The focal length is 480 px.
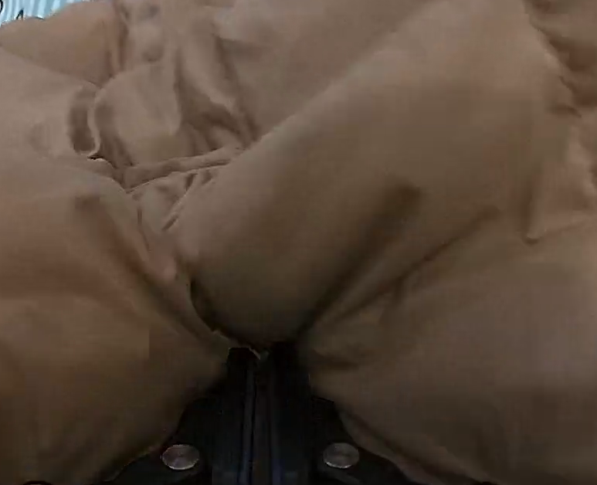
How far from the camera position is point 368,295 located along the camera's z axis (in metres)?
0.090

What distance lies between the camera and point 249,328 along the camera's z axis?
3.93 inches

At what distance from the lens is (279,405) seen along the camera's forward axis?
0.088m

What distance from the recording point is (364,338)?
9.1 centimetres

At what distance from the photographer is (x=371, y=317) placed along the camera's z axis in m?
0.091

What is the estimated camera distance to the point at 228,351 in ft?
0.342
